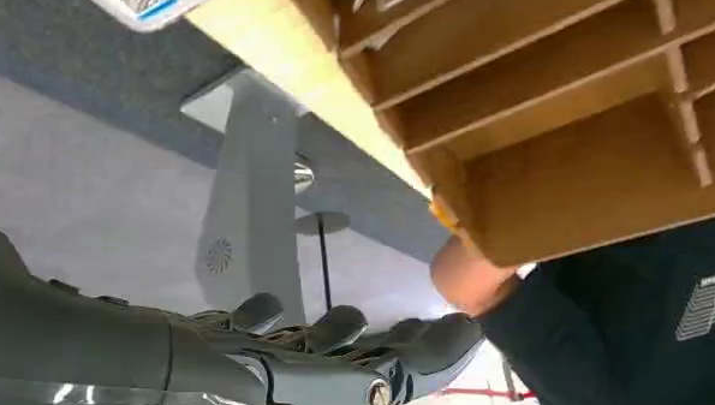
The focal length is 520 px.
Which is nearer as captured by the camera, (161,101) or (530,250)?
(530,250)

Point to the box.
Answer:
(582,100)

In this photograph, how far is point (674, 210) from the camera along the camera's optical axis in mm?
222

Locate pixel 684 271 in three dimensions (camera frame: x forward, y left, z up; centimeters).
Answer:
(74.4, -45.0, -9.5)

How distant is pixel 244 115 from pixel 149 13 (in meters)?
1.29

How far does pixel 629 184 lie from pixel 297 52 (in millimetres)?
187

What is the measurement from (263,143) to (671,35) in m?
1.35

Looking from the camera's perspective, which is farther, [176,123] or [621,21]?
[176,123]

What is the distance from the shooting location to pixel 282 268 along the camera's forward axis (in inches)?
53.23

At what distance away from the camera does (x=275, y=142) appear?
59.42 inches

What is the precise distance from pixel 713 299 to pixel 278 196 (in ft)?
3.29

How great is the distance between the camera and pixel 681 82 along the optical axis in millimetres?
182

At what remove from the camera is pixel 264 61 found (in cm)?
30.6

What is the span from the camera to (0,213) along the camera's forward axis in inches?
80.22

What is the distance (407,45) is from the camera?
197 mm

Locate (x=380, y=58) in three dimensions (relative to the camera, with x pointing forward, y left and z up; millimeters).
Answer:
(202, -8, 55)

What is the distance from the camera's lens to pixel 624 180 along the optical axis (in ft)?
0.78

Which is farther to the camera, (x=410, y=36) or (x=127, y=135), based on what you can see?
(x=127, y=135)
